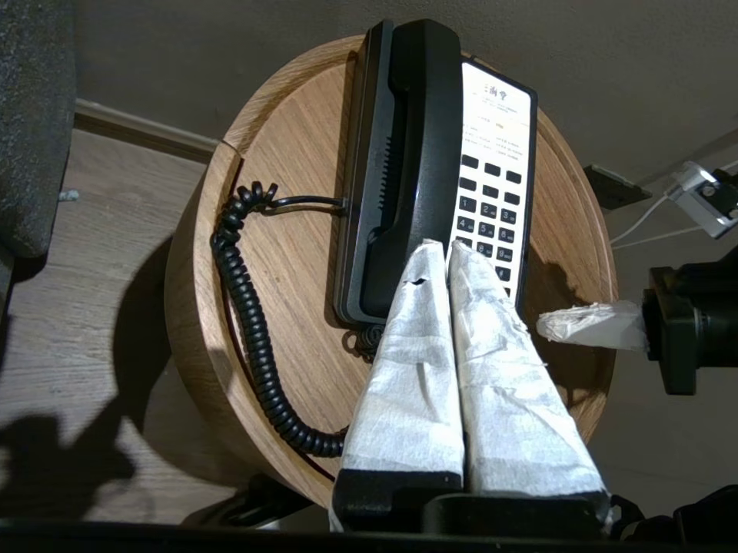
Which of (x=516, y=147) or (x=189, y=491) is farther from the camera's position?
(x=189, y=491)

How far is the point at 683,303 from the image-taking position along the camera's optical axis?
284mm

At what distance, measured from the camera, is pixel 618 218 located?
962mm

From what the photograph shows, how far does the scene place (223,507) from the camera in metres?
0.87

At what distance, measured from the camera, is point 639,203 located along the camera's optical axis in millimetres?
889

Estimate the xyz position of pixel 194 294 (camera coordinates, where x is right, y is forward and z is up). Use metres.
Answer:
(-0.106, 0.312, -0.011)

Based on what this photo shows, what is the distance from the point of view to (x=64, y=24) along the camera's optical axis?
0.51 metres

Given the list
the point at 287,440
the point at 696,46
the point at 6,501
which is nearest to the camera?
the point at 287,440

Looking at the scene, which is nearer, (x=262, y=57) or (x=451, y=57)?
(x=451, y=57)

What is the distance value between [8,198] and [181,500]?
1.967 ft

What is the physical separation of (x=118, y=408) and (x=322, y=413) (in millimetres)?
615

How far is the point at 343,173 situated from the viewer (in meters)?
0.38

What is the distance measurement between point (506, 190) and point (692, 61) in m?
0.35

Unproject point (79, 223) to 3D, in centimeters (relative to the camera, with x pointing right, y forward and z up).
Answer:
(-46.4, 83.0, 8.5)

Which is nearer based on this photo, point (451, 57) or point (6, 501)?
point (451, 57)

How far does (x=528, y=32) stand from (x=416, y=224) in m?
0.35

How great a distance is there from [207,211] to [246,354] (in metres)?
0.09

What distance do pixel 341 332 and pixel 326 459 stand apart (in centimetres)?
8.7

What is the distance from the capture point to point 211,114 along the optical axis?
2.523 ft

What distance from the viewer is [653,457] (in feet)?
2.81

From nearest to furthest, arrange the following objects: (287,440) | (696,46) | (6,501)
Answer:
(287,440)
(696,46)
(6,501)

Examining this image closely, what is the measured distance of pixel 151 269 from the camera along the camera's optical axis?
873mm

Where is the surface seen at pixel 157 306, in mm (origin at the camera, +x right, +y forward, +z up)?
(-358, 869, -51)
